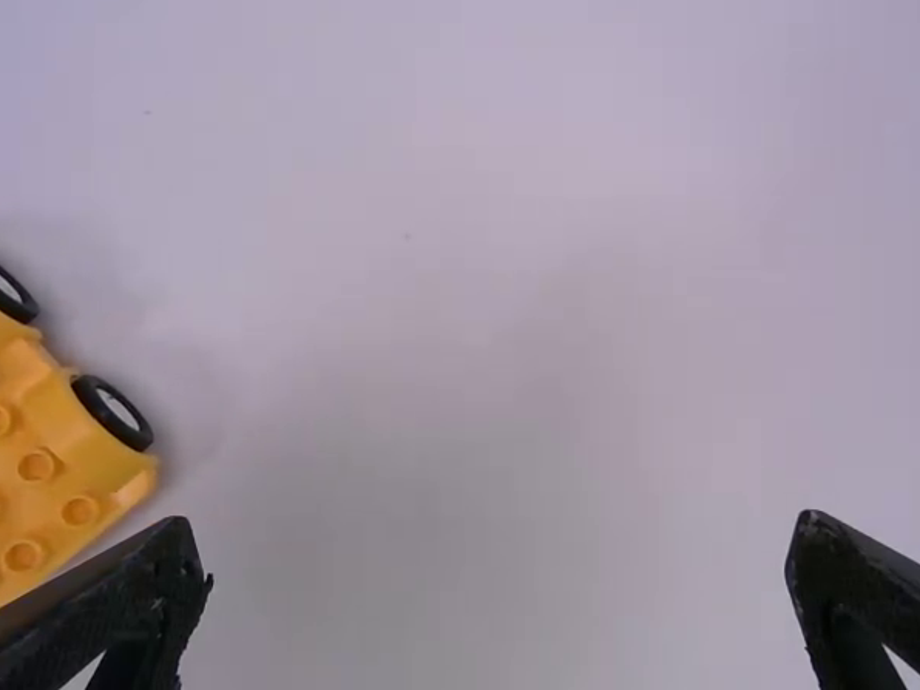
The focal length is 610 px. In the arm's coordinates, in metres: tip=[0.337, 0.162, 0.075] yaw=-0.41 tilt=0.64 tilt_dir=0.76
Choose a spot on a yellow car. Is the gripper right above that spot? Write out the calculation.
Yellow car: pixel (73, 465)
Going straight down, the gripper lands at: (403, 472)
Gap right in the picture ≈ -0.088 m
Gap up in the picture ≈ 0.007 m
Picture right, in the arm's axes = (cos(yaw), sin(yaw)) = (cos(-0.41), sin(-0.41)) = (0.917, -0.399)
Picture up, in the arm's axes = (-sin(yaw), cos(yaw)) = (0.399, 0.917)
Move = gap right × picture right + gap up × picture up = -0.088 × (0.917, -0.399) + 0.007 × (0.399, 0.917) = (-0.078, 0.042) m
Target = tip + move = (0.337, 0.162) + (-0.078, 0.042) = (0.259, 0.204) m
Distance to move = √((-0.078)² + 0.042²) = 0.089 m
Lined up (within 0.02 m)? 0.089 ≥ 0.02, so no
